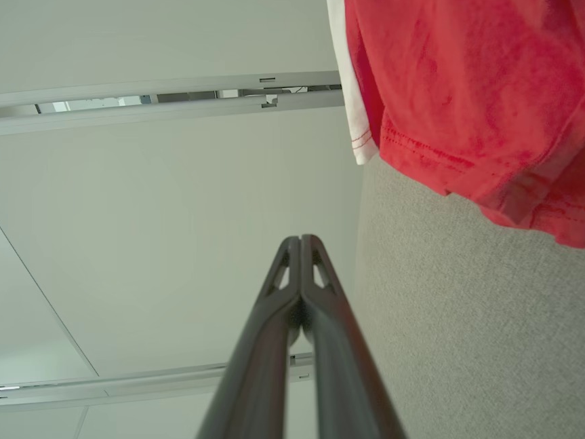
**Point to any garment.**
(506, 90)

